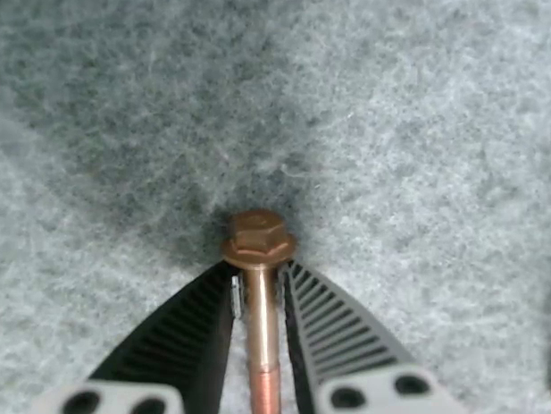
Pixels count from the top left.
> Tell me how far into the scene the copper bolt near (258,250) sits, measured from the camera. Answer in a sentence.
From the lens, the copper bolt near (258,250) is about 10.7 cm away.
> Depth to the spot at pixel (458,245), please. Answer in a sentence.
From the viewpoint of this photo, the spot at pixel (458,245) is 12.5 cm away.
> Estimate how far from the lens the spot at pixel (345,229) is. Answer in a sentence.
In camera coordinates, the spot at pixel (345,229) has a depth of 11.9 cm.
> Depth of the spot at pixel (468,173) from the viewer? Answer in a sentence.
The spot at pixel (468,173) has a depth from the camera of 11.8 cm.
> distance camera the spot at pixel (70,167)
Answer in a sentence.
The distance between the camera and the spot at pixel (70,167) comes out to 10.7 cm.
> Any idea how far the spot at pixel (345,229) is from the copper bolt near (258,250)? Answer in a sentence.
The segment joining the spot at pixel (345,229) and the copper bolt near (258,250) has a length of 2.9 cm.
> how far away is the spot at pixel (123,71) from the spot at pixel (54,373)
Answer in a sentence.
In the real scene, the spot at pixel (54,373) and the spot at pixel (123,71) are separated by 9.2 cm, point to point.
